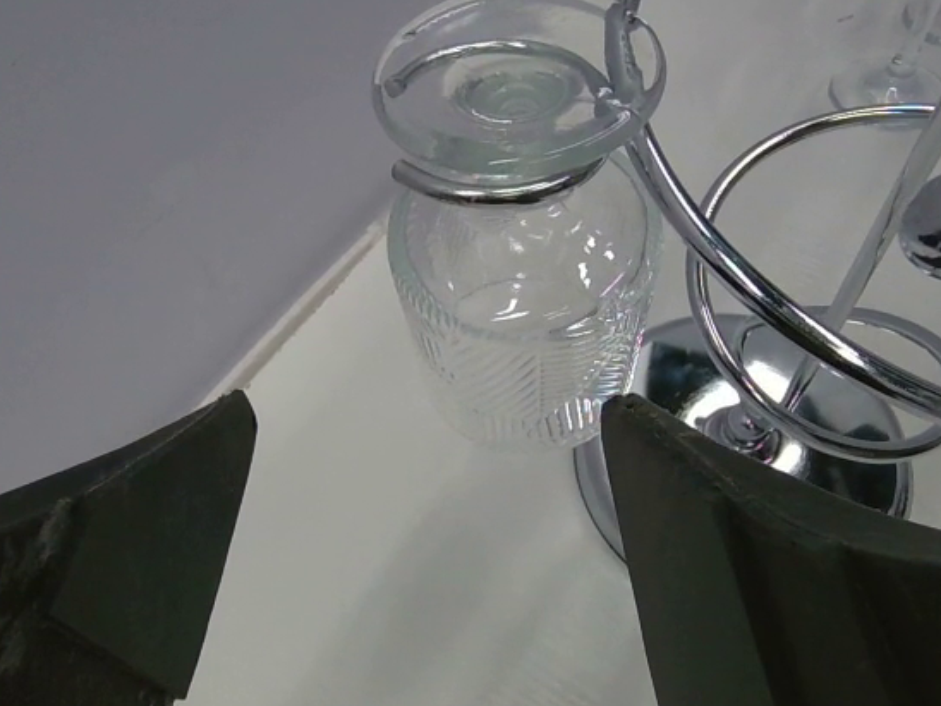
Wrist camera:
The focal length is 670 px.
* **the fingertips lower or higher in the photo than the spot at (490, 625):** higher
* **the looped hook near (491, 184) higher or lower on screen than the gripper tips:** higher
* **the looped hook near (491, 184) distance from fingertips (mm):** 56
